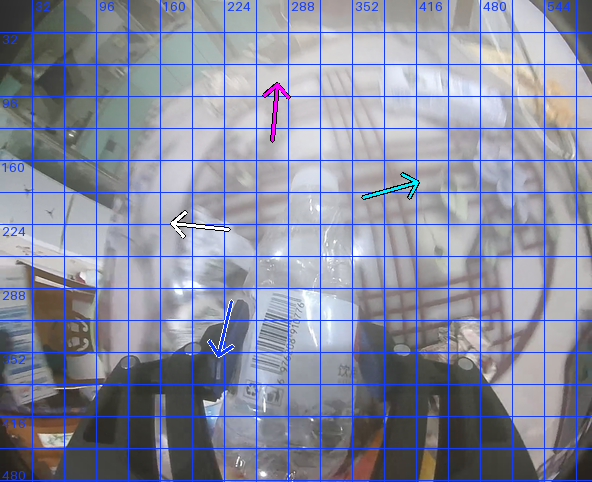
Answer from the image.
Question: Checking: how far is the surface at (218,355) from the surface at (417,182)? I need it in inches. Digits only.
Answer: 8.0

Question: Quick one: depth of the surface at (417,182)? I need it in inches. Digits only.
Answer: 7.1

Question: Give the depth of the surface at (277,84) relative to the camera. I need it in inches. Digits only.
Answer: 11.1

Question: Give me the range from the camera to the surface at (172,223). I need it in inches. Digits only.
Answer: 10.4

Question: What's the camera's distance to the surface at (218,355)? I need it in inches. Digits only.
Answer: 2.9

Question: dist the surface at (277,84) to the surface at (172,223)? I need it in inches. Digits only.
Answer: 10.2

